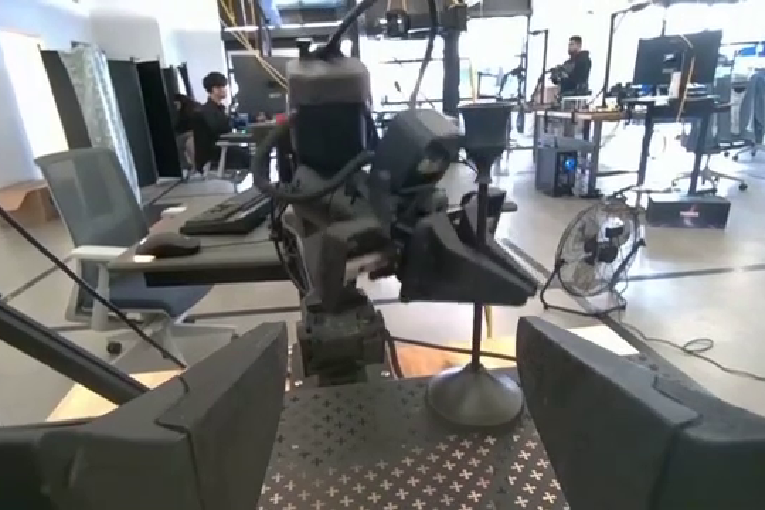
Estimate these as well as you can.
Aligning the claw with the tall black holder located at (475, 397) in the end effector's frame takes 2.6 in to the right and 5.7 in down.
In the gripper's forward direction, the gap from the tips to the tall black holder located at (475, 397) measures 6.5 in.
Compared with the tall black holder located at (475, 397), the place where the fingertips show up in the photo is higher.
